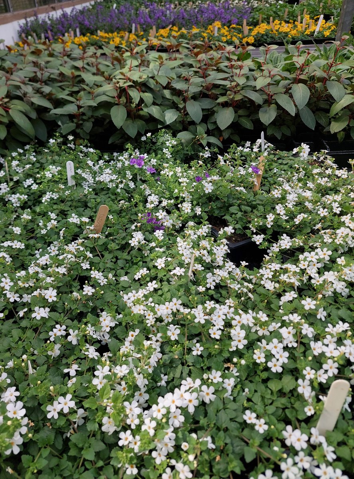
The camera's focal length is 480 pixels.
Is the black plastic plant pot at <244, 252> more than 44 cm from where the picture was taken? Format: JSON
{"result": true}

please estimate depth for the serrated green leaf at <22, 122>
Measure in cm. Format: JSON
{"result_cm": 107.4}

Determine the distance from the serrated green leaf at <22, 122> to the black plastic plant pot at <244, 252>. Measure in cm. Format: JSON
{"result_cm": 58.8}

